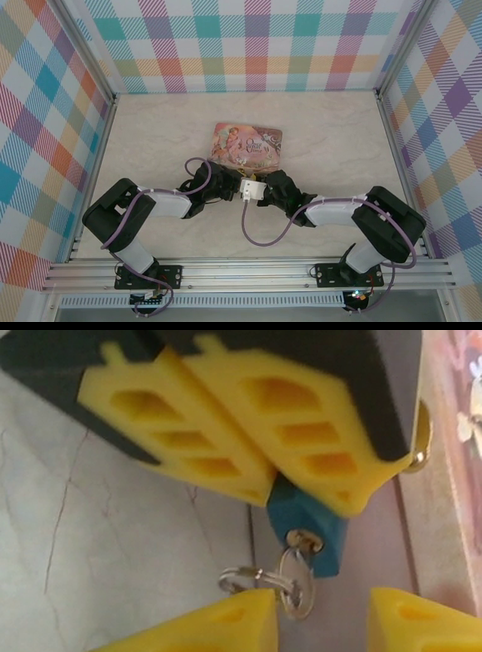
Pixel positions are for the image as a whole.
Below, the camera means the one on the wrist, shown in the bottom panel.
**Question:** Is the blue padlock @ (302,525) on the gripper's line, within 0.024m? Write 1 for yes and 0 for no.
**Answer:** 1

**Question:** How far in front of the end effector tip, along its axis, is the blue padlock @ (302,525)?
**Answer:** 0.014m

